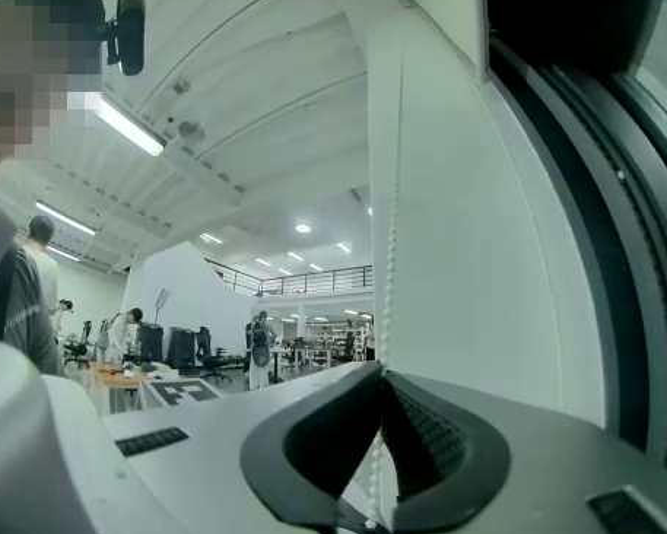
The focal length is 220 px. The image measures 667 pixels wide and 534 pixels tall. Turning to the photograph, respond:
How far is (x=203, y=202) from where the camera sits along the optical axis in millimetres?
2514

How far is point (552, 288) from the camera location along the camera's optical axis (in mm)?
151

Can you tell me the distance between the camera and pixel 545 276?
0.16 meters

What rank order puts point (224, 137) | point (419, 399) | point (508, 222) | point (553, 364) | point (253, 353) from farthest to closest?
point (253, 353)
point (224, 137)
point (508, 222)
point (553, 364)
point (419, 399)

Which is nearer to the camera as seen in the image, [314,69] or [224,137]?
[314,69]

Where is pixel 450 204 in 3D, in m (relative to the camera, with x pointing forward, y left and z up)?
(0.234, -0.139, 0.076)

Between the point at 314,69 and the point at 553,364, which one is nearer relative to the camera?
the point at 553,364

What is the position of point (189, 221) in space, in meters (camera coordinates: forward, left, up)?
(2.769, 1.948, 0.590)

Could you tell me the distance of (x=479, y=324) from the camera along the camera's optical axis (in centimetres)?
18.4

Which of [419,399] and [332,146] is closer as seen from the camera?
[419,399]

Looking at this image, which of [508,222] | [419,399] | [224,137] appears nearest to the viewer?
[419,399]

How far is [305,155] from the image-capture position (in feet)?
5.95

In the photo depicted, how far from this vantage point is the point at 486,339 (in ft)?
0.58

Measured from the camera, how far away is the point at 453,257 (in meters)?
0.22

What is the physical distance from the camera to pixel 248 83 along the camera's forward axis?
1186 millimetres

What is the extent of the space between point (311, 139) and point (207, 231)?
1.94 m

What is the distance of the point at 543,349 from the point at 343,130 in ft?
5.87

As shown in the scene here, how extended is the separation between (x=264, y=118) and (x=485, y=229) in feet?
5.85

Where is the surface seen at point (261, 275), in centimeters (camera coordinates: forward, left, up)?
(500.0, 161.3, -18.1)

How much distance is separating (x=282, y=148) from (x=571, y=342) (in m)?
2.05

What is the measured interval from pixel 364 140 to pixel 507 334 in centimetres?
179.7

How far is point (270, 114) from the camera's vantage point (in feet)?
4.69

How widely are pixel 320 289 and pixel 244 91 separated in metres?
3.79
